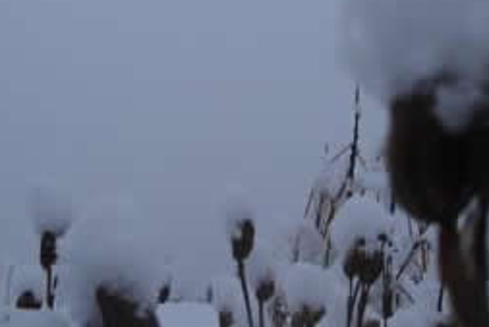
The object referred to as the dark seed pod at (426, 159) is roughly 0.021 metres long.
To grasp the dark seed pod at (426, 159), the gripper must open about 0.012 metres.
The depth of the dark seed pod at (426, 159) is 0.208 metres.
